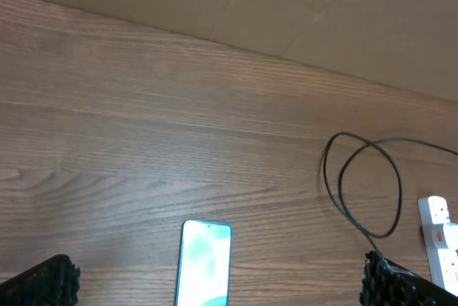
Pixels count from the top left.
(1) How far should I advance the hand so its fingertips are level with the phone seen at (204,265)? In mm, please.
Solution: Something like 256 millimeters.
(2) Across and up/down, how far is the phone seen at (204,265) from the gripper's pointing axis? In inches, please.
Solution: The gripper should go 1.0 inches to the left and 9.9 inches down.
